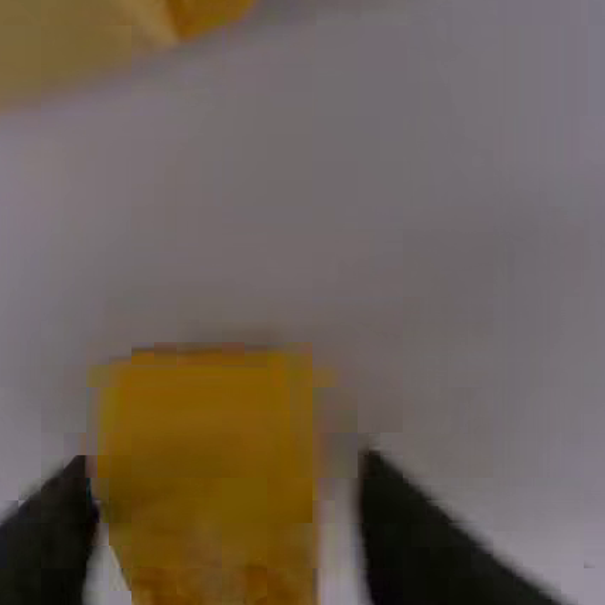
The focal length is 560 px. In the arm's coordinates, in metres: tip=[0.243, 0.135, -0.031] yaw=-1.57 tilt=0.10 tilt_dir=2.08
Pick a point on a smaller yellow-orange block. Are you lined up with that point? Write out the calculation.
Smaller yellow-orange block: at (211, 436)
Where the gripper would land: (227, 484)
Offset right in the picture ≈ -0.001 m
Offset up in the picture ≈ 0.023 m
Picture right, in the arm's axes = (cos(yaw), sin(yaw)) = (cos(-1.57), sin(-1.57)) = (0.001, -1.000)
Picture up, in the arm's axes = (-sin(yaw), cos(yaw)) = (1.000, 0.001)
Move = offset right * picture right + offset up * picture up = -0.001 * (0.001, -1.000) + 0.023 * (1.000, 0.001) = (0.023, 0.001) m
Target = tip + move = (0.243, 0.135) + (0.023, 0.001) = (0.266, 0.136) m
Distance to move = sqrt(0.023^2 + 0.001^2) = 0.023 m
Lined up (within 0.02 m)? 0.023 >= 0.02, so no
